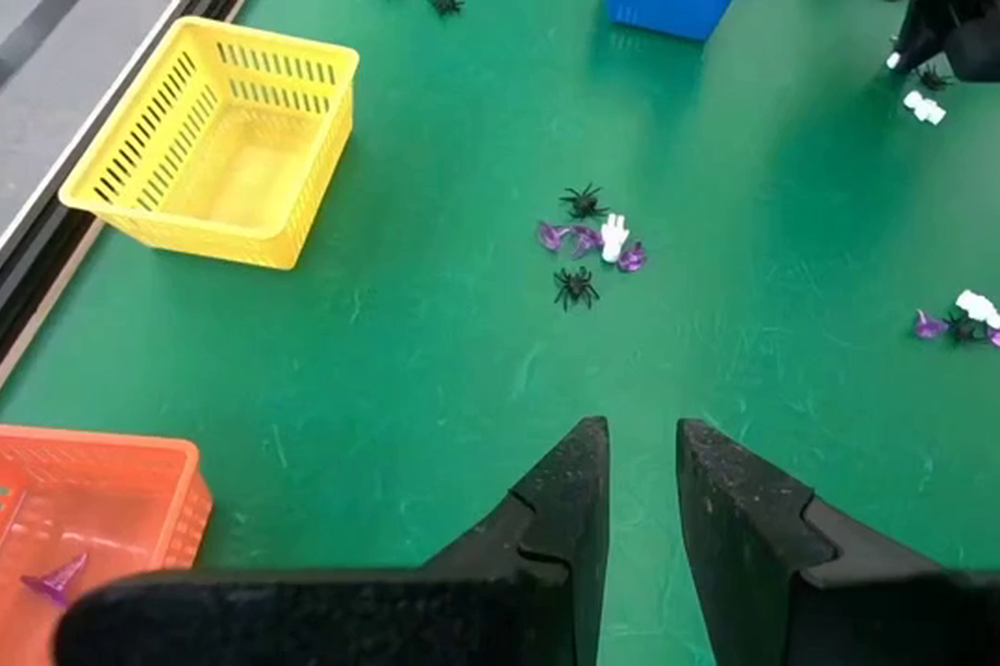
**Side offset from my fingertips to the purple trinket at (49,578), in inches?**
left 10 inches

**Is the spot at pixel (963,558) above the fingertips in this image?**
no

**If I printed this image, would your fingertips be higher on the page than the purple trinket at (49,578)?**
yes

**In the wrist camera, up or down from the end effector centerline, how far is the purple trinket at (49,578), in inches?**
down 6 inches

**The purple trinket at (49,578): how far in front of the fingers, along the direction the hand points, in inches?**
5 inches

